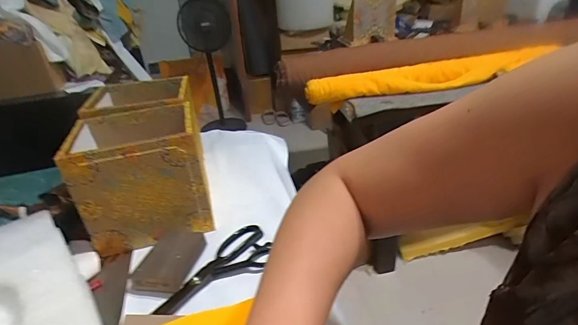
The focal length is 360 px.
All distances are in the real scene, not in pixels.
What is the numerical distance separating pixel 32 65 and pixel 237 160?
0.768 metres

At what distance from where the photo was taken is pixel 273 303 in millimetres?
256

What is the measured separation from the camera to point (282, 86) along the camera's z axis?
1.106 metres

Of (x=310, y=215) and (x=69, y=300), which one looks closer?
(x=310, y=215)

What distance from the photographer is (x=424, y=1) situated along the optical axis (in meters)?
2.359

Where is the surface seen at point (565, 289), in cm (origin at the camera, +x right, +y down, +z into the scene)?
(15.1, 6.9, 19.5)

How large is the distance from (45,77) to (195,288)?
100.1 centimetres

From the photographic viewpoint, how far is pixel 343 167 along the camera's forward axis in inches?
14.19

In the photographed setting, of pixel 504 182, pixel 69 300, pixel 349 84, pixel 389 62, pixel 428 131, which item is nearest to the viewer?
pixel 504 182

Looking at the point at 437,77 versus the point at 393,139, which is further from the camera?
the point at 437,77

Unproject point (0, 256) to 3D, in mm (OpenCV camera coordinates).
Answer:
(-315, 103, 393)

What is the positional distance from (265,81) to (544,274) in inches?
103.65

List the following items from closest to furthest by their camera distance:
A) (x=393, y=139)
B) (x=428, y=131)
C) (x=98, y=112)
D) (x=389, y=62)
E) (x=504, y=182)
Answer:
(x=504, y=182) → (x=428, y=131) → (x=393, y=139) → (x=98, y=112) → (x=389, y=62)

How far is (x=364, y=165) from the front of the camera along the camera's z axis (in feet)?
1.133

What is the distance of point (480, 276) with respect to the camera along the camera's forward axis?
88.5cm

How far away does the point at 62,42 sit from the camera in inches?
44.96

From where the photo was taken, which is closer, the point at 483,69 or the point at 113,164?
the point at 113,164

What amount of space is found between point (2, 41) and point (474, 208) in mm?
1278

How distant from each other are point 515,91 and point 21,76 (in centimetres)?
132.6

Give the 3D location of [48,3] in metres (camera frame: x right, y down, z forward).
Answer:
(-0.821, -0.545, 1.228)

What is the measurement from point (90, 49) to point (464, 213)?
52.78 inches

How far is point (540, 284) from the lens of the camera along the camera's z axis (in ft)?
0.679

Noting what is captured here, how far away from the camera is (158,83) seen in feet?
2.407
